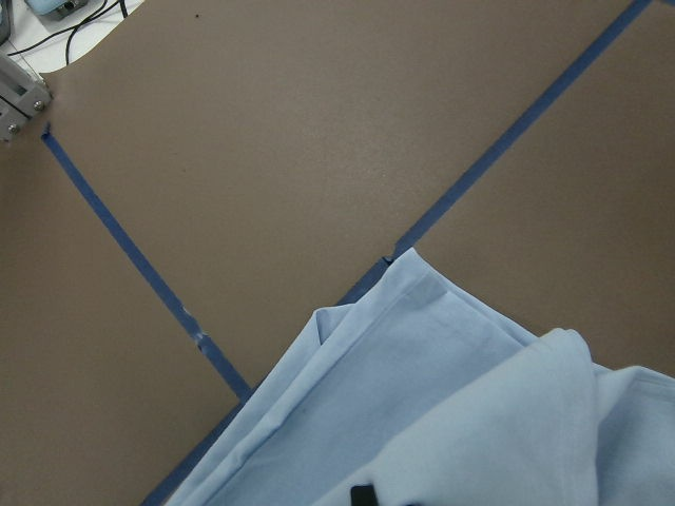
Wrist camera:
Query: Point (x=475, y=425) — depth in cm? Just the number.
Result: 20.4
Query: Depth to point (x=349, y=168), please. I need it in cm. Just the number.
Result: 35.6
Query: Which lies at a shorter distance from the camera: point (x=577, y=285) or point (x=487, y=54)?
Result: point (x=577, y=285)
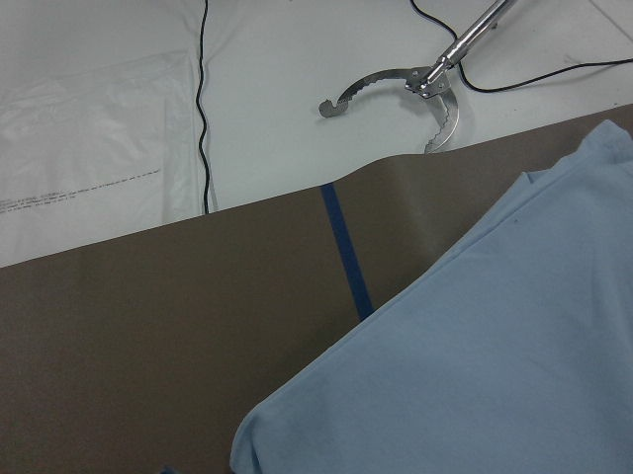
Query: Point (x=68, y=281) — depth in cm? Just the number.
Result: 33.5
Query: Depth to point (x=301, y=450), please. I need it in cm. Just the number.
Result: 25.2
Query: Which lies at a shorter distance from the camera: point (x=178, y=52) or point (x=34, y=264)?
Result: point (x=34, y=264)
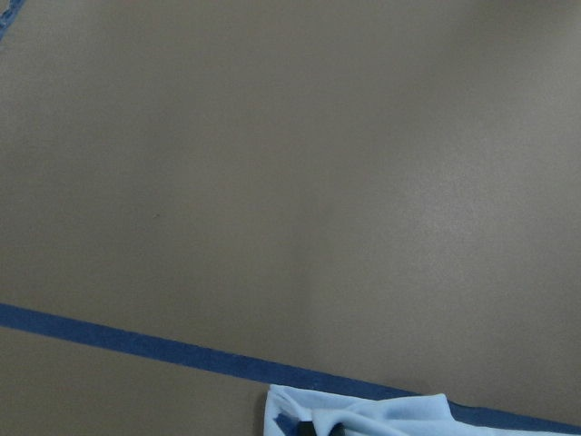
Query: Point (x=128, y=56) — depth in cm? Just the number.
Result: 26.7
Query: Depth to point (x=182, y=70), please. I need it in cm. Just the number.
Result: 26.7
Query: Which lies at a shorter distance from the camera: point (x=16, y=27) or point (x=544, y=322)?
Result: point (x=544, y=322)
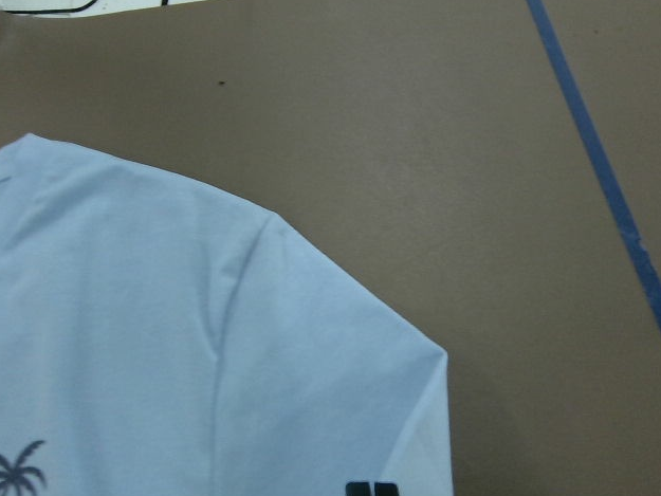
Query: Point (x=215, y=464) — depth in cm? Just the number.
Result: 22.1
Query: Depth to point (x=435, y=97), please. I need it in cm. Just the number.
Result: 30.5
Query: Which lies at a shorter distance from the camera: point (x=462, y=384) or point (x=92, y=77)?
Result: point (x=462, y=384)
